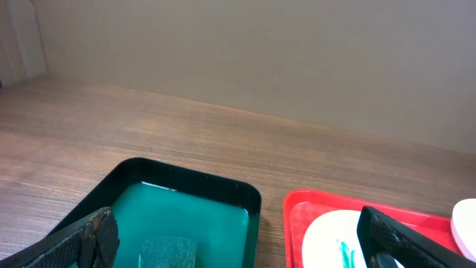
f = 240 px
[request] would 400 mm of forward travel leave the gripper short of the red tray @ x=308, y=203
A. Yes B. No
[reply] B
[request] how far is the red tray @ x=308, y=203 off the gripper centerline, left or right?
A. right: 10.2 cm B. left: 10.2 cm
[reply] A
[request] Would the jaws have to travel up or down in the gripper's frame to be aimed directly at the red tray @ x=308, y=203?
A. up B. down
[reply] B
